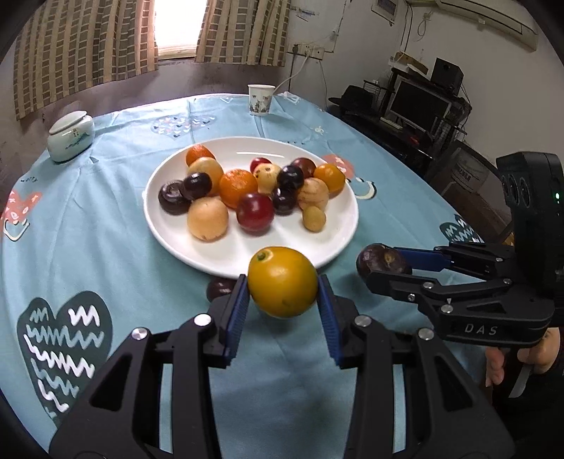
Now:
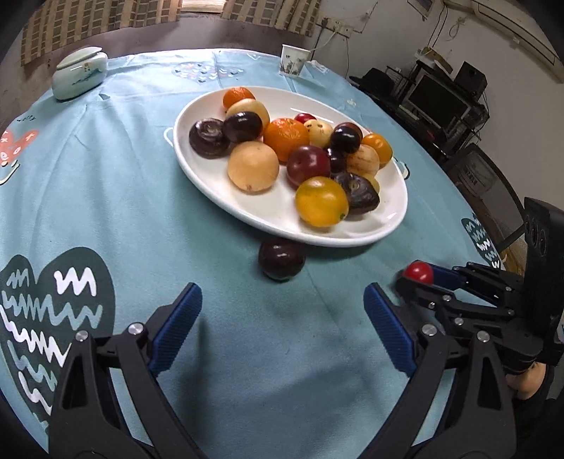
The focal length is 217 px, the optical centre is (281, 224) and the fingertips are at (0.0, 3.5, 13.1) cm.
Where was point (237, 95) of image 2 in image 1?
[195, 154]
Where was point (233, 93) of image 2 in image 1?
[192, 152]
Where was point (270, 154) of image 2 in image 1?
[218, 207]
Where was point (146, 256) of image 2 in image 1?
[132, 296]
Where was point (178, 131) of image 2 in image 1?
[148, 195]
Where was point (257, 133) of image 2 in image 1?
[209, 189]
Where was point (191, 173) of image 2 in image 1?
[156, 233]
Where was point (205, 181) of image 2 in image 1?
[168, 237]
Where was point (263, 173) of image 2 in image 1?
[212, 224]
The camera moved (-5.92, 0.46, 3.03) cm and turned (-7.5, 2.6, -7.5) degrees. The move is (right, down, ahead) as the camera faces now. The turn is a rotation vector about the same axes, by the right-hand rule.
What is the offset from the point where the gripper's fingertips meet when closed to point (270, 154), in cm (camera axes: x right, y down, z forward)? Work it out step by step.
Match in image 1: (218, 207)
Lens distortion: small
Without the rotation = (218, 207) rotated by (7.5, -2.6, 7.5) degrees = (210, 168)
Shift in x = 210 − 270 = -60 px
Pixels from centre = 210 − 281 = -71 px
Depth = (focal length × move right − pixels from centre × move ahead) ÷ shift = (217 × (-5.92) − (-71) × 3.03) ÷ (-60) = (-1284.64 − (-215.13)) ÷ (-60) = -1069.51 ÷ (-60) = 17.8 cm
Right of the camera ≈ -0.9 cm
Down from the camera ≈ -5.9 cm
From the fingertips = (right, down, depth) − fingertips = (-0.9, -5.9, 17.8) − (0.0, 3.5, 13.1) = (-0.9, -9.4, 4.7) cm
If I closed now, would that point be between the fingertips? no
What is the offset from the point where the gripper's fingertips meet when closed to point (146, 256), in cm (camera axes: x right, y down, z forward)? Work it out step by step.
Match in image 1: (132, 296)
Lens distortion: too large to triangulate
Estimated depth ≈ 12.5 cm
Right of the camera ≈ -9.1 cm
Down from the camera ≈ 2.2 cm
From the fingertips = (right, down, depth) − fingertips = (-9.1, 2.2, 12.5) − (0.0, 3.5, 13.1) = (-9.1, -1.3, -0.6) cm
If I closed now, would that point be between the fingertips? no
